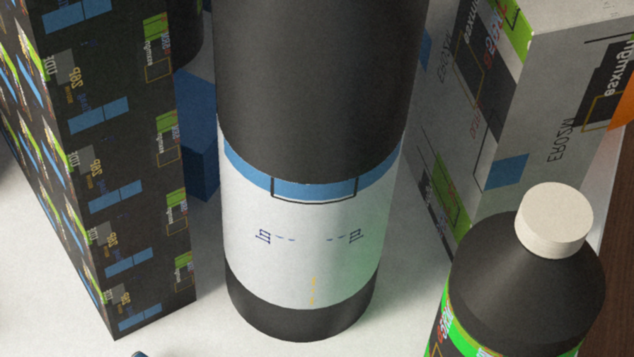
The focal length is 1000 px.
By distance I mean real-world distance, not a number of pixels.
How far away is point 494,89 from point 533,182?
0.075 m

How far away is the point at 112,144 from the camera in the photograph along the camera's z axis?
1.406ft

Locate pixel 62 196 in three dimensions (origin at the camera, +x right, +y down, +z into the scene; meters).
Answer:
(-0.124, 0.009, 0.487)

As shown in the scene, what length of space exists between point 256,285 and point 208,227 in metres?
0.091

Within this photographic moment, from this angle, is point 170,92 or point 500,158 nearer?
point 170,92

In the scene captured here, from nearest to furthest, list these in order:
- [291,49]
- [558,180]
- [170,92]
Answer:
[291,49] < [170,92] < [558,180]

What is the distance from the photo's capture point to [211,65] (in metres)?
0.681

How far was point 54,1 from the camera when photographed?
13.86 inches

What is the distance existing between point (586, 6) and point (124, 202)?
0.226 m

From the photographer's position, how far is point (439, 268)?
0.597 metres

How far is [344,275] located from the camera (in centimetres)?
51.3

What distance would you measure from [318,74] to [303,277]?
15.3cm

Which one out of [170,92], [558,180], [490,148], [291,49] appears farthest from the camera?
[558,180]

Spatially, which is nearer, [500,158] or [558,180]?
[500,158]

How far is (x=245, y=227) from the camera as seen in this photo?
1.599 feet

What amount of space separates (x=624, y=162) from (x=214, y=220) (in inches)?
51.91

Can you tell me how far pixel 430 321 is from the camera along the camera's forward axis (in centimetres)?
57.6

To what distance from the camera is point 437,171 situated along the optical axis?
23.08 inches

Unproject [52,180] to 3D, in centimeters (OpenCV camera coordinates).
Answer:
(-13.2, 0.1, 49.9)

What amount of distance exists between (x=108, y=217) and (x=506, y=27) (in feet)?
0.664

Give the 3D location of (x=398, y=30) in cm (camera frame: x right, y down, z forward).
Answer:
(3.1, -5.6, 38.0)

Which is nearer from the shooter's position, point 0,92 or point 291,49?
point 291,49

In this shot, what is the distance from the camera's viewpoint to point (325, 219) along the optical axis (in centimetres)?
46.1
